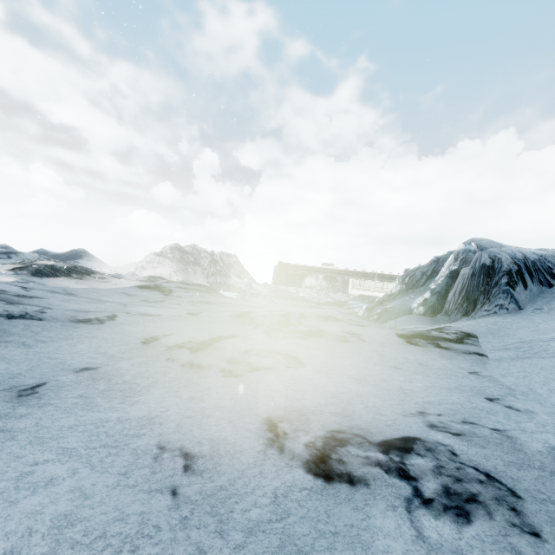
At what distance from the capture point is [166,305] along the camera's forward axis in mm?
9008

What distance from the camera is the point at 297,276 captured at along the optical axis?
5019cm

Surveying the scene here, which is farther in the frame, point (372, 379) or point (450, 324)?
point (450, 324)

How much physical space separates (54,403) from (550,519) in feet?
10.5

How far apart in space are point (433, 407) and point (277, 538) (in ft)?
7.32

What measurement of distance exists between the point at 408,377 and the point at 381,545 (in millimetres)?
2990

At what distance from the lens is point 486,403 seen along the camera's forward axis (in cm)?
301

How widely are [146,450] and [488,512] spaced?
191cm

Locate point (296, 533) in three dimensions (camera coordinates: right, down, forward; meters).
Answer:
(0.08, 1.12, 1.21)

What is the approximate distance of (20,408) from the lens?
199 centimetres

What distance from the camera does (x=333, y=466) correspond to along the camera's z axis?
64.4 inches

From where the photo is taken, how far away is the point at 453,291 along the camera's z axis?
34.3 feet

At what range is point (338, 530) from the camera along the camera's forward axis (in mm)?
1234

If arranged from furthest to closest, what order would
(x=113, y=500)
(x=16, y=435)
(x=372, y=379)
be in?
(x=372, y=379) > (x=16, y=435) > (x=113, y=500)

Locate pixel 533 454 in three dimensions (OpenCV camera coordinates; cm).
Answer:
(183, 126, 198)

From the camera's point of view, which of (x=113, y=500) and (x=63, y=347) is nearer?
(x=113, y=500)

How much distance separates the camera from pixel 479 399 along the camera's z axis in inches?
124

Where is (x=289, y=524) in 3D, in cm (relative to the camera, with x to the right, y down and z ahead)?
(5, 112, 126)

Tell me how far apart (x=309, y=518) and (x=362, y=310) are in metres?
14.2

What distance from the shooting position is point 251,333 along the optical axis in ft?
17.3

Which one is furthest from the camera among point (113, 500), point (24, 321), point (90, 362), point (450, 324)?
point (450, 324)

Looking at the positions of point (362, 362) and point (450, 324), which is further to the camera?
point (450, 324)

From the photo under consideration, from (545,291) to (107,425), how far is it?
11233 mm
